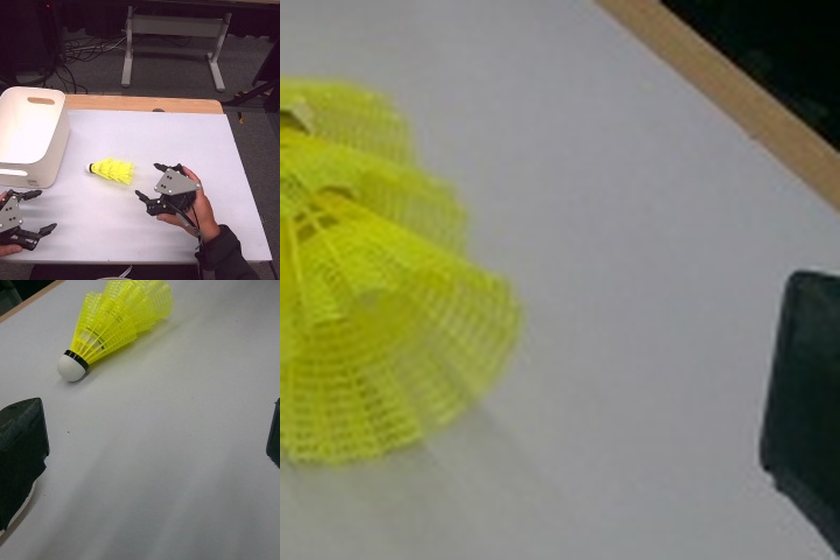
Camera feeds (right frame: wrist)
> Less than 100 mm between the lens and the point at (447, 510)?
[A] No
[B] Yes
A
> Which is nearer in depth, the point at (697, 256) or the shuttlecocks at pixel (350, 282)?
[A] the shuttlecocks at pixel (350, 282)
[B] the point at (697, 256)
A
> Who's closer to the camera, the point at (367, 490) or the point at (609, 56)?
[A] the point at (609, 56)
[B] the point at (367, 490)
B
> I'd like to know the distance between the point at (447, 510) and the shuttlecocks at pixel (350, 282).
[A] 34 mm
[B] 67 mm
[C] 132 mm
B
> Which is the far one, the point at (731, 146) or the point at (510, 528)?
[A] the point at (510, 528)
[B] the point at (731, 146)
B
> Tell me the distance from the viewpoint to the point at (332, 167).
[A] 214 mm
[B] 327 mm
A
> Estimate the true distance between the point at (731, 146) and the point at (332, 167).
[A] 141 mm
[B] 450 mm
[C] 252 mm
C
